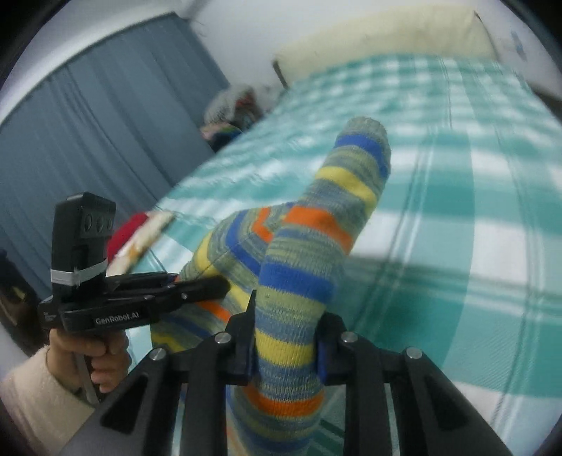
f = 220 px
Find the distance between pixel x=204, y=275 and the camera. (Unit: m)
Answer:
about 0.154 metres
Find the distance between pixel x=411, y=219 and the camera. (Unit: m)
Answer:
about 0.234 metres
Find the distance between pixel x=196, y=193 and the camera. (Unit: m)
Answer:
about 0.804 metres
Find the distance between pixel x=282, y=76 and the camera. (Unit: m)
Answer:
about 1.450 metres
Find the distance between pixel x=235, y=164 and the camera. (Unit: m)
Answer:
about 0.834 metres
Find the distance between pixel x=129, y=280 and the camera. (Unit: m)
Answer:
about 0.157 metres
